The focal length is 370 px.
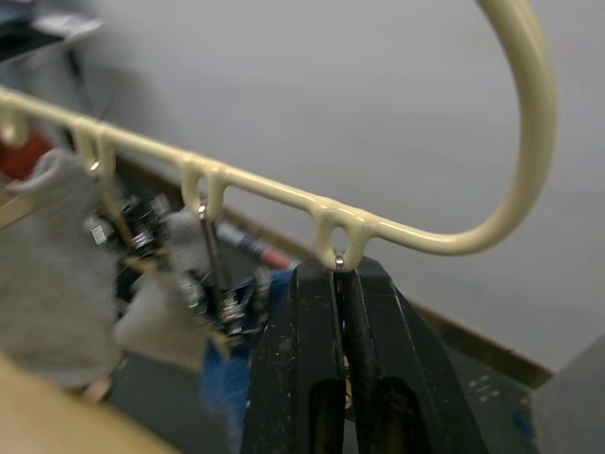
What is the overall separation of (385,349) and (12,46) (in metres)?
1.124

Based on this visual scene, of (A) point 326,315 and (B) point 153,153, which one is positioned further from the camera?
(B) point 153,153

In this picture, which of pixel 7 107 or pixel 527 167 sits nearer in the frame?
pixel 527 167

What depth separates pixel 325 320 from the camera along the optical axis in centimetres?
6.9

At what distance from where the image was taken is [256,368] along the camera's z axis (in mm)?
63

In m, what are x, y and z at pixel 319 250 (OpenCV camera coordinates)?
(0.004, 0.006, 0.089)

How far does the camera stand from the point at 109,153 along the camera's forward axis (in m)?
0.113

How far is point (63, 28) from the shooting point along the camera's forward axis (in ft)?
2.945

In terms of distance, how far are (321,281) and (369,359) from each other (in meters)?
0.021

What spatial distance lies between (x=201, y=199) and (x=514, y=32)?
0.278 ft

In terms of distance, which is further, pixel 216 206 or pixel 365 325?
pixel 216 206

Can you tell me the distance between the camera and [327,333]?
0.218ft

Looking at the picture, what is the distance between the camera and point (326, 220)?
0.275 feet

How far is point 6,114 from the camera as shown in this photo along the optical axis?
12.6cm

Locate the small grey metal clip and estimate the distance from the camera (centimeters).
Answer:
(339, 261), 8.8 centimeters

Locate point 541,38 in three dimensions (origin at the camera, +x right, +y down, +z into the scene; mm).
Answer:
(42, -33, 64)

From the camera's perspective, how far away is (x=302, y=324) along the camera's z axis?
0.069 m
